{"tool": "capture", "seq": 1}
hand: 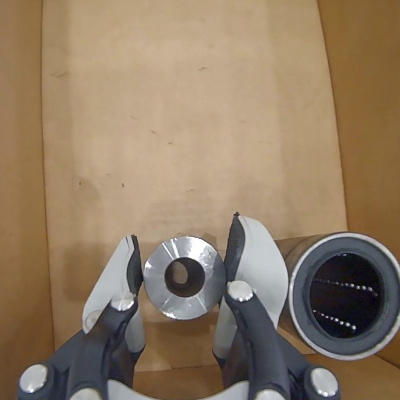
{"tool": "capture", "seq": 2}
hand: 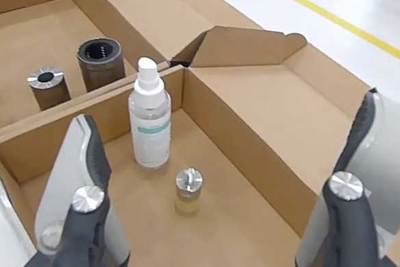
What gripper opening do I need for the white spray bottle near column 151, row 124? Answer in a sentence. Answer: Side to side, the width of the white spray bottle near column 151, row 124 is about 1.5 in.
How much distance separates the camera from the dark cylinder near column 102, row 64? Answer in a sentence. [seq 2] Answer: From where the picture was taken, the dark cylinder near column 102, row 64 is about 14.8 in away.
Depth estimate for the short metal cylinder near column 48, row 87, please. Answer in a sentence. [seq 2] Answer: Measured from the camera, the short metal cylinder near column 48, row 87 is 14.6 in away.
